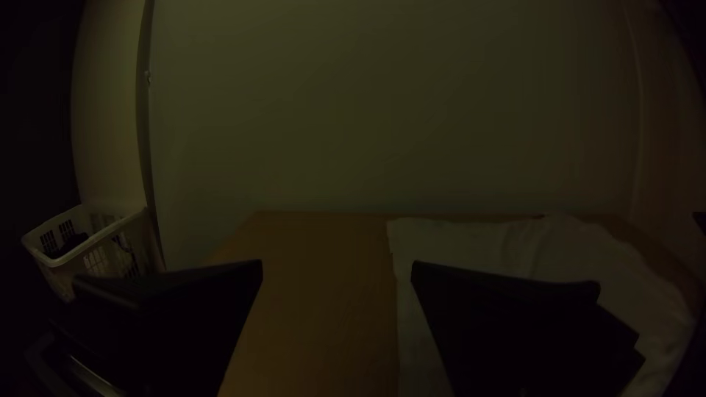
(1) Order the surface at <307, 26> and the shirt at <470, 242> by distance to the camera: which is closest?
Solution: shirt at <470, 242>
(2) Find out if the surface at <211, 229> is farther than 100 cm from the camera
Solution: no
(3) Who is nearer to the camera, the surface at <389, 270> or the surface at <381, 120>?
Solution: surface at <389, 270>
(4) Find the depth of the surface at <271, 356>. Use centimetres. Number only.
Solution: 19.9
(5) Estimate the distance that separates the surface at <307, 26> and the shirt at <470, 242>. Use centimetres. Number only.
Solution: 56.0
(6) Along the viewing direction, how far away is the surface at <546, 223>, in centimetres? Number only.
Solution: 45.0
